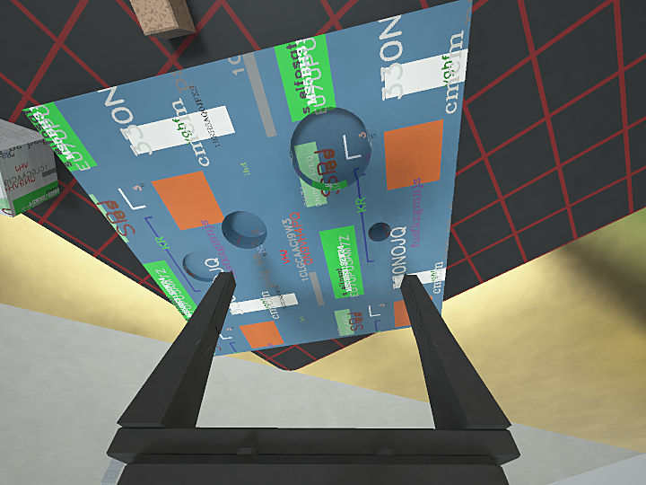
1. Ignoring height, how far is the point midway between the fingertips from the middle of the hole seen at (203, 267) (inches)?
3.0
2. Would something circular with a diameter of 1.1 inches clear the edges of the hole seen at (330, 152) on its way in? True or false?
true
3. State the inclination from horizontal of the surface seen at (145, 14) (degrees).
0
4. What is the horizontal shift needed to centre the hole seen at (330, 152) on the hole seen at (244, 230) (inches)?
2.6
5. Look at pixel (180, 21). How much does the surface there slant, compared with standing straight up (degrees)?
1
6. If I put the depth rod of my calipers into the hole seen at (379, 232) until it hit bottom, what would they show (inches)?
0.6
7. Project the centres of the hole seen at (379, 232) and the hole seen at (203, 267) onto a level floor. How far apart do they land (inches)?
4.4
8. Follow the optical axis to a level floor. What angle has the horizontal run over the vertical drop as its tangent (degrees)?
35
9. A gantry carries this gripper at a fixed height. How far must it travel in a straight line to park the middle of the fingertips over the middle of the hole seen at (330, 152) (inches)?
1.9
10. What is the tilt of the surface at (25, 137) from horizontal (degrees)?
90
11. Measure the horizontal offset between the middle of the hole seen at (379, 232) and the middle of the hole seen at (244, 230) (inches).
3.1
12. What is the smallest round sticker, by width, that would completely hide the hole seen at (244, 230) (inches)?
1.0
